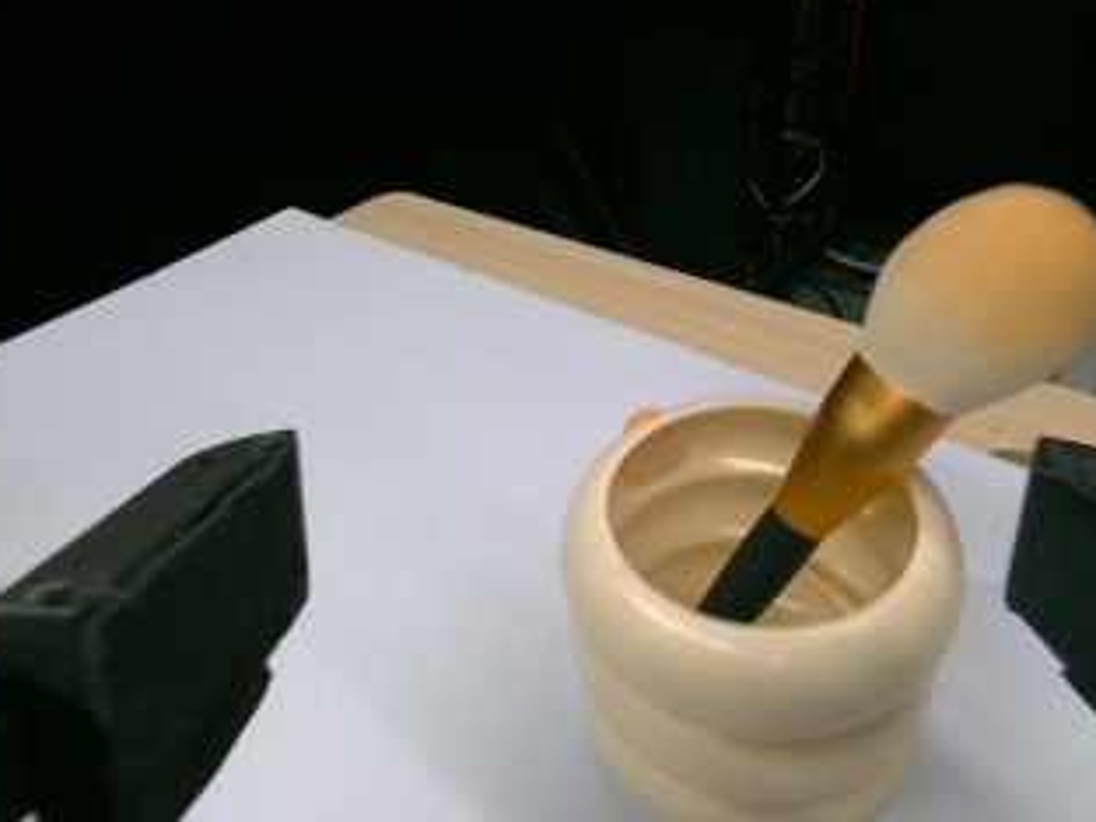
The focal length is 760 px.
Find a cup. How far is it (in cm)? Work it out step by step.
Location: (754, 718)
Endpoints: (572, 610), (961, 610)
Size in pixels = 961 - 572 = 389 px
Actual size: about 9.1 cm
Depth = focal length * actual size / size in pixels = 760 * 9.1 / 389 = 17.8 cm
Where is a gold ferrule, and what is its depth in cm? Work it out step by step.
Location: (873, 428)
Endpoints: (798, 533), (902, 388)
Size in pixels = sqrt((902 - 798)^2 + (533 - 388)^2) = 178 px
Actual size: about 4.6 cm
Depth = focal length * actual size / size in pixels = 760 * 4.6 / 178 = 19.6 cm
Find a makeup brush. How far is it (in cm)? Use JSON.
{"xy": [996, 278], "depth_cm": 16.2}
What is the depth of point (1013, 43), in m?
1.198
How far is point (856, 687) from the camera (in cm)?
16.5
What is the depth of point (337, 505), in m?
0.347
